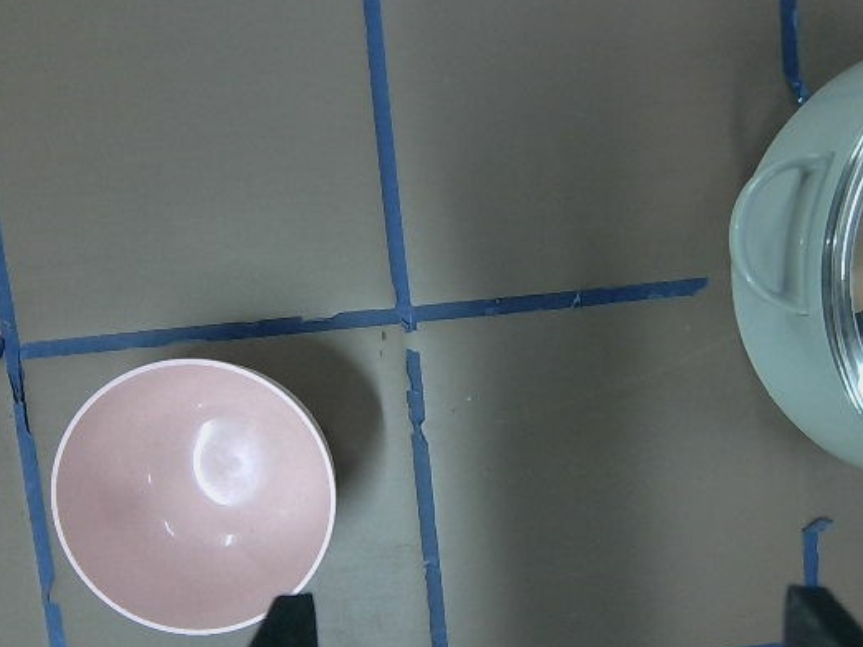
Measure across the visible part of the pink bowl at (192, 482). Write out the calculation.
Actual size ≈ 15.1 cm
Opposite edges: (193, 359), (193, 632)
Size in pixels = 632 - 359 = 273 px
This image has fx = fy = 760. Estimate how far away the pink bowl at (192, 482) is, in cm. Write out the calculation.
Distance = focal length × actual size / size in pixels = 760 × 15.1 / 273 = 42.0 cm
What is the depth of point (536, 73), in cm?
44.9
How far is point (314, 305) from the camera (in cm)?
46.1
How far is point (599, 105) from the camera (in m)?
0.451
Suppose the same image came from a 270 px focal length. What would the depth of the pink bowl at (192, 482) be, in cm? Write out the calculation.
Distance = focal length × actual size / size in pixels = 270 × 15.1 / 273 = 14.9 cm
